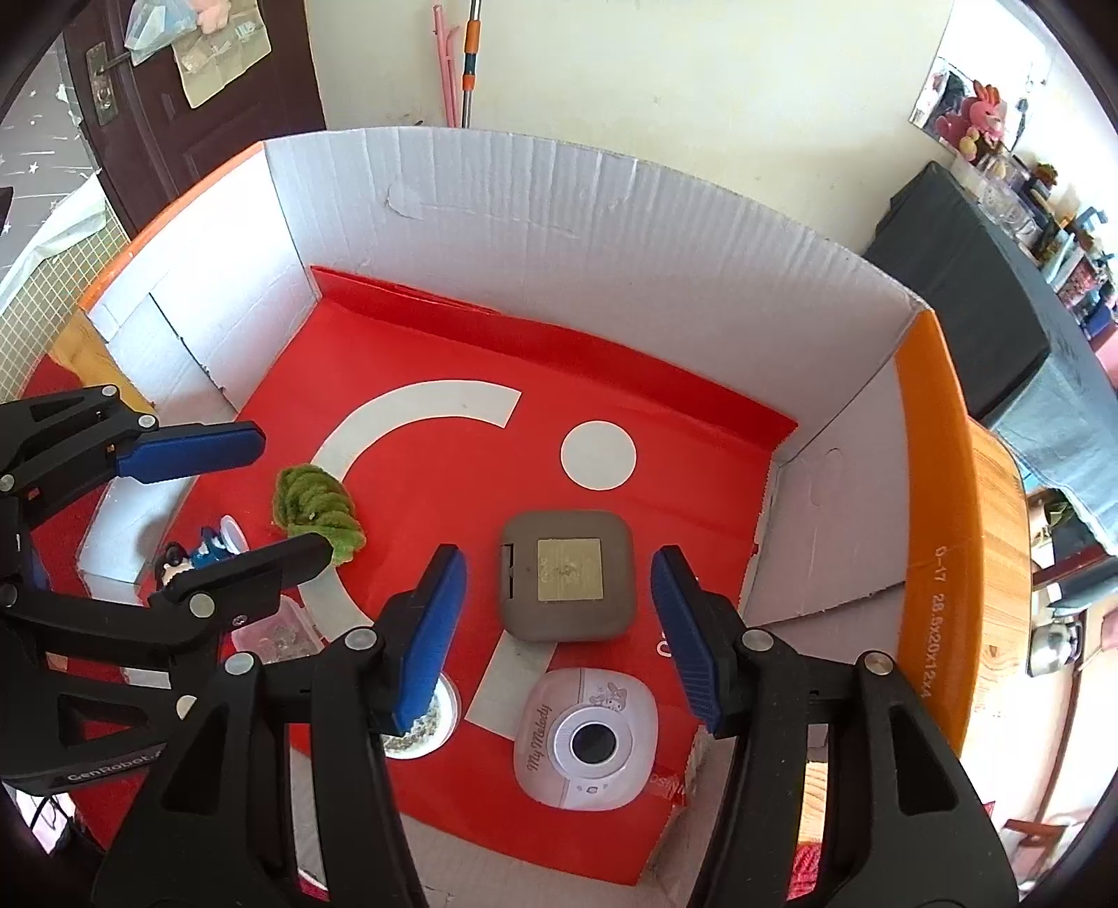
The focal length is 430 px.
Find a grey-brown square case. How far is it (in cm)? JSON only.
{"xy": [566, 572], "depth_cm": 14.3}
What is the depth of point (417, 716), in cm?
6.6
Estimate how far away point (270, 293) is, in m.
0.180
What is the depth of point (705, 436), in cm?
18.6
